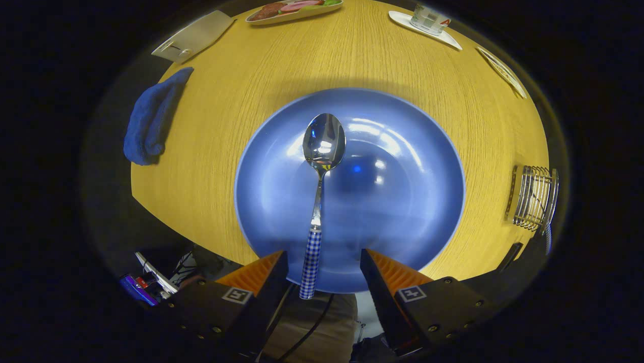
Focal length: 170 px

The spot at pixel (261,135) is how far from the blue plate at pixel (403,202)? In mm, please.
143

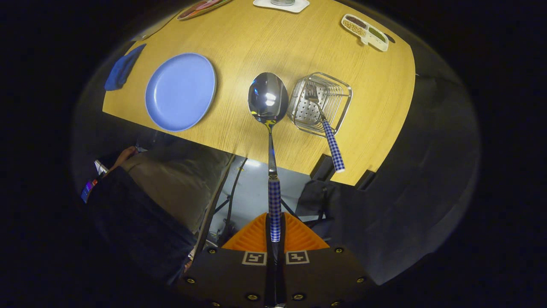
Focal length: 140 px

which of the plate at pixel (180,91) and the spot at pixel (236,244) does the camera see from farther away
plate at pixel (180,91)

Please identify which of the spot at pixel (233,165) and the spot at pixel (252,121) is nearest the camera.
spot at pixel (252,121)

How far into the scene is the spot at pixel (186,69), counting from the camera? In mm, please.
195

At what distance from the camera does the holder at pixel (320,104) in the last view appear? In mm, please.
261

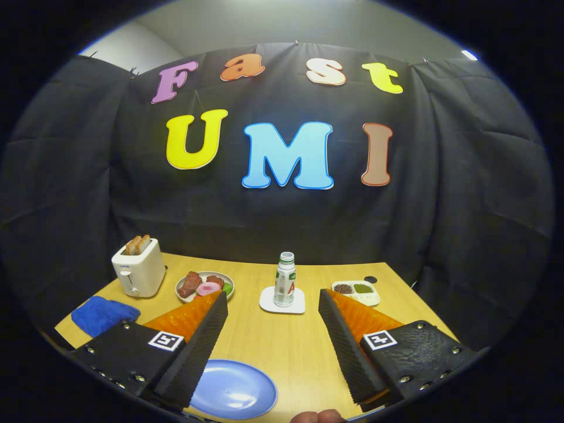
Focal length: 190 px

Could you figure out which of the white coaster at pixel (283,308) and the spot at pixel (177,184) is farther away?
spot at pixel (177,184)

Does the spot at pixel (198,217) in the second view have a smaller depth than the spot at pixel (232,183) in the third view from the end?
Nope

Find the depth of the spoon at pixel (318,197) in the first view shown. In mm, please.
144

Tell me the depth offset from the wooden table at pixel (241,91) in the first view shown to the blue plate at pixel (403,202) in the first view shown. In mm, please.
-24

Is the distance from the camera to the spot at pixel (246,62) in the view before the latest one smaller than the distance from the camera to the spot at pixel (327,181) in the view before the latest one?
Yep

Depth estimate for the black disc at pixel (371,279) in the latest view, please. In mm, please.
658

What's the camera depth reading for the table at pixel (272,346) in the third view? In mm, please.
351

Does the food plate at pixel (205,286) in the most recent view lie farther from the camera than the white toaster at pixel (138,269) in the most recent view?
Yep

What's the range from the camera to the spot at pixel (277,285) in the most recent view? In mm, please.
510

